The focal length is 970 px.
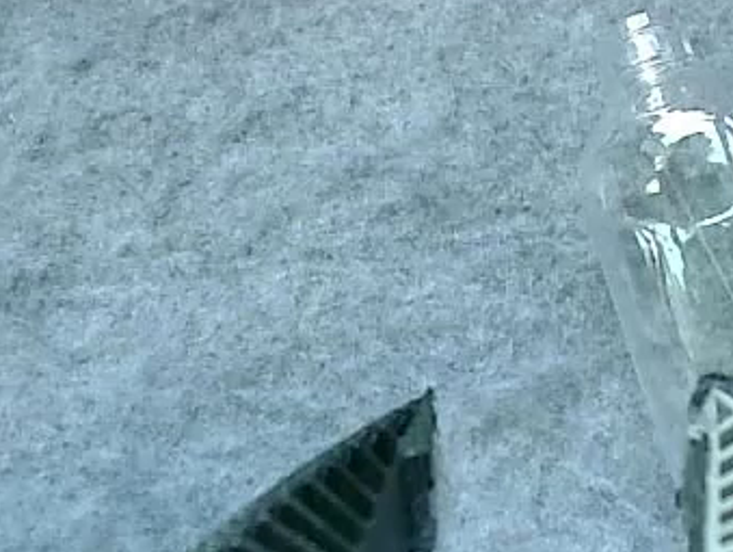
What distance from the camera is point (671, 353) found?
0.602ft

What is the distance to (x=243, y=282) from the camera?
0.201m

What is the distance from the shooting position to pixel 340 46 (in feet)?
0.721

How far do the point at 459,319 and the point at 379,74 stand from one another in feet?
0.196

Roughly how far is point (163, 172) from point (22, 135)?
0.034 meters

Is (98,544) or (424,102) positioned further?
(424,102)

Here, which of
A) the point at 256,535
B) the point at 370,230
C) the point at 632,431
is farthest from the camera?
the point at 370,230

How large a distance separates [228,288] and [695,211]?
96mm

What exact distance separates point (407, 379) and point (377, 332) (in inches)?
0.46

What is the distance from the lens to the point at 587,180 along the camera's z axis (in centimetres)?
19.9

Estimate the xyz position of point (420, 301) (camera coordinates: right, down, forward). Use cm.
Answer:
(1.1, 0.5, 19.4)

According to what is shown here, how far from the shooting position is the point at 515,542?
17.5cm

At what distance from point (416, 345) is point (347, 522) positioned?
0.085 meters

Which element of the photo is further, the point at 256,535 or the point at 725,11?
the point at 725,11

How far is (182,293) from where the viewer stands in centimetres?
20.2

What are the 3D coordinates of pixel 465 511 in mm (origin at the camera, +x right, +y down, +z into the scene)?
(18, 43, 178)

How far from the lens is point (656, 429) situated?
179mm

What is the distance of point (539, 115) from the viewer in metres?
0.206

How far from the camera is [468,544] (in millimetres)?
176

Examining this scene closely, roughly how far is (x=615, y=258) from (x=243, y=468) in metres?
0.083

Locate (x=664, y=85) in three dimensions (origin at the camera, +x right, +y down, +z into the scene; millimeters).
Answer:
(64, -41, 205)

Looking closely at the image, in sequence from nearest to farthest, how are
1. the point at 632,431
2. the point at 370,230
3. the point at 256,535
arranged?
the point at 256,535 < the point at 632,431 < the point at 370,230
